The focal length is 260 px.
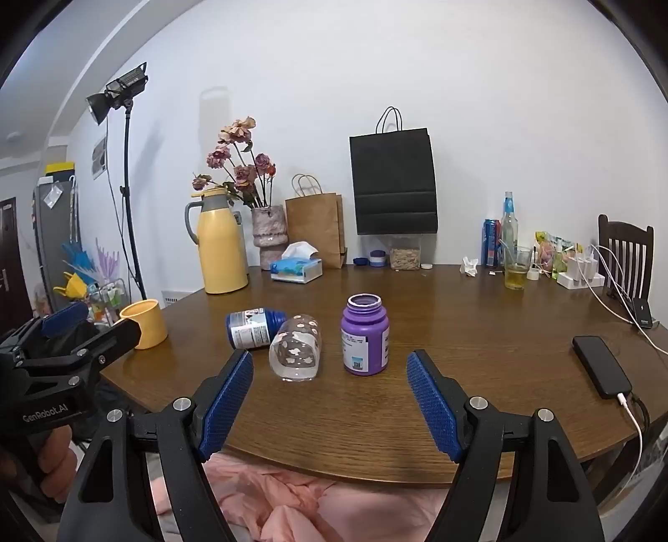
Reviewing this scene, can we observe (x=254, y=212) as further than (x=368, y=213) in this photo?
Yes

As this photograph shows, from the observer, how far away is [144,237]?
1.283m

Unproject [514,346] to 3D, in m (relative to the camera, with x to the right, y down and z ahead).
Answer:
(0.296, 0.101, 0.324)

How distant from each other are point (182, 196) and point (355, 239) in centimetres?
91.0

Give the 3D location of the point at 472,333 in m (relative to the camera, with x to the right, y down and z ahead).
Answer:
(0.245, 0.086, 0.386)

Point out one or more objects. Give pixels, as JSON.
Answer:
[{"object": "black phone", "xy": [601, 367]}]

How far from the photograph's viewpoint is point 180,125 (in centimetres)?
97.9

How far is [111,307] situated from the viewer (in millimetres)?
1344

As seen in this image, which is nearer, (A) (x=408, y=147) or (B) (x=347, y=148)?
(A) (x=408, y=147)

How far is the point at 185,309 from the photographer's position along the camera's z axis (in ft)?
1.970

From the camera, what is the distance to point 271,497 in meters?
0.278

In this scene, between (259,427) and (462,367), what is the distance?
0.886 ft

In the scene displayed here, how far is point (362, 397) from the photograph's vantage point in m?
0.282

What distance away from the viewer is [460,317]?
0.446 metres

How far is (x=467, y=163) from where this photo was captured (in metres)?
0.704

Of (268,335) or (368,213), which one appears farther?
(368,213)

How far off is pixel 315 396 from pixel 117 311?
188.2 centimetres

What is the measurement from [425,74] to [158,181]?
55.09 inches
